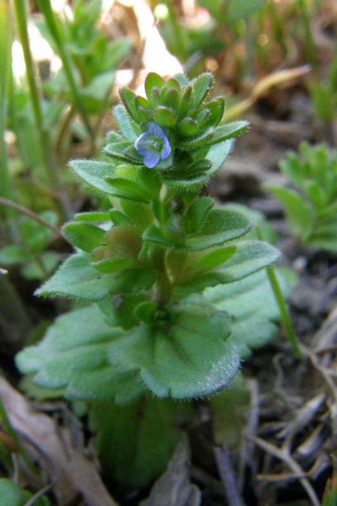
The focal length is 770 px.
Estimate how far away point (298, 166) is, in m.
0.131
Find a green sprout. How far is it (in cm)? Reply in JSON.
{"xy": [311, 195], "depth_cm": 12.7}
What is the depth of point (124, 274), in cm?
8.7
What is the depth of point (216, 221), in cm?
8.7
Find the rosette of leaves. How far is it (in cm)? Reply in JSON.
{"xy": [153, 258], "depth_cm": 8.8}
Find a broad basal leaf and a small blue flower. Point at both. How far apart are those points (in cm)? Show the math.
Broad basal leaf: at (180, 353), depth ≈ 8.8 cm
Small blue flower: at (153, 145), depth ≈ 7.8 cm
Difference across the image ≈ 2.3 cm
Depth difference = 8.8 − 7.8 = 1.0 cm
Distance = √(difference across the image² + depth difference²) = √(2.3² + 1.0²) = 2.5 cm
